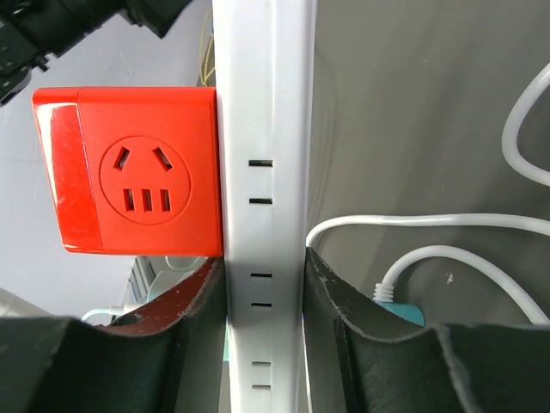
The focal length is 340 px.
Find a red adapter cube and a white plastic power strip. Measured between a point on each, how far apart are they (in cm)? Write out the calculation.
Red adapter cube: at (131, 152), depth ≈ 11.3 cm
White plastic power strip: at (266, 36), depth ≈ 9.7 cm
Gap in the image plane ≈ 5.6 cm
Depth gap = 11.3 − 9.7 = 1.6 cm
Distance = √(gap in the image plane² + depth gap²) = √(5.6² + 1.6²) = 5.8 cm
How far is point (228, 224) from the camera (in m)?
0.119
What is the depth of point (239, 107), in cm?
10.4
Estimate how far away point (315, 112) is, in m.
0.340
